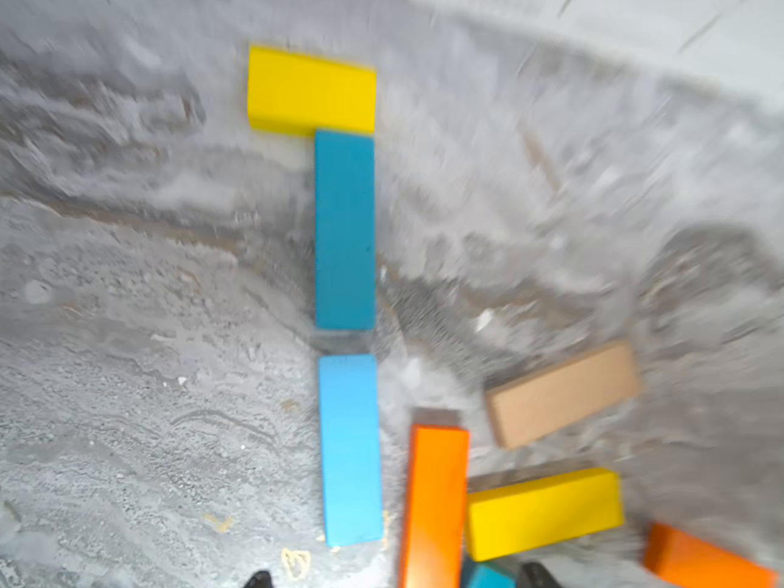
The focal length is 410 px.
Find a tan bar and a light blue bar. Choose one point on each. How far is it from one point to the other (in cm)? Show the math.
Tan bar: pixel (560, 393), depth ≈ 22.2 cm
Light blue bar: pixel (351, 447), depth ≈ 19.7 cm
Gap across the image ≈ 11.2 cm
Depth gap = 22.2 - 19.7 = 2.5 cm
Distance = √(gap across the image² + depth gap²) = √(11.2² + 2.5²) = 11.5 cm
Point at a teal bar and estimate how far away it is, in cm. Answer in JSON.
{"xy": [345, 230], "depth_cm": 19.4}
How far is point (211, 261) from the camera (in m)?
0.195
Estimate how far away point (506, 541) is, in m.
0.216
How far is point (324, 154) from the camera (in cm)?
19.2
